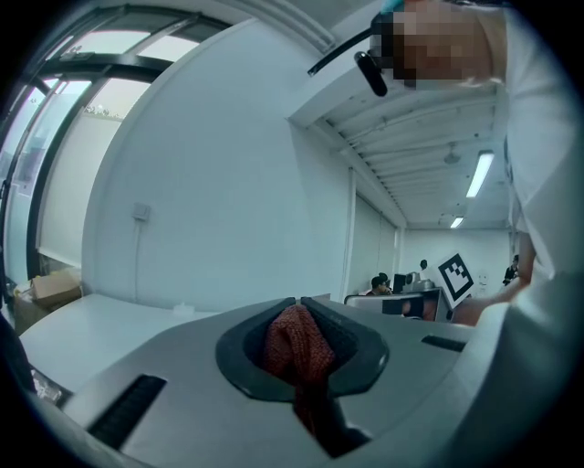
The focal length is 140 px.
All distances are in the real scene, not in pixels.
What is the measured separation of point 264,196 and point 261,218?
0.511 feet

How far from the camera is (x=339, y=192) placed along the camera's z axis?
157.3 cm

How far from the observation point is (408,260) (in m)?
3.482

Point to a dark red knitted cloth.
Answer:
(294,343)

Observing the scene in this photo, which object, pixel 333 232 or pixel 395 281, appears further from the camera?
pixel 395 281

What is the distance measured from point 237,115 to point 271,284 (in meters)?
1.310

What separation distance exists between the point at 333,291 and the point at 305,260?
615mm

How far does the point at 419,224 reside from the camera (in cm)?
341.6

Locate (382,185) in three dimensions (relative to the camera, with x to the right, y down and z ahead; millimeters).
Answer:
(1693, -904, 2272)

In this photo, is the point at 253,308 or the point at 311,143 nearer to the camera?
the point at 253,308

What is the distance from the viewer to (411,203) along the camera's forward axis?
8.363 feet

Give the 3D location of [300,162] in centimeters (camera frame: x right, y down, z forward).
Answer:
(6.7, -64.9, 118.6)

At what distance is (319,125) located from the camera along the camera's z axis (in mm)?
1214

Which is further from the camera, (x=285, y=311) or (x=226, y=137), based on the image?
(x=226, y=137)

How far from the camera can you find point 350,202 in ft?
5.590

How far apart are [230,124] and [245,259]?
0.959 metres

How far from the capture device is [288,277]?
109.6 centimetres

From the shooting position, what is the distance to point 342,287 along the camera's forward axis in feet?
5.205
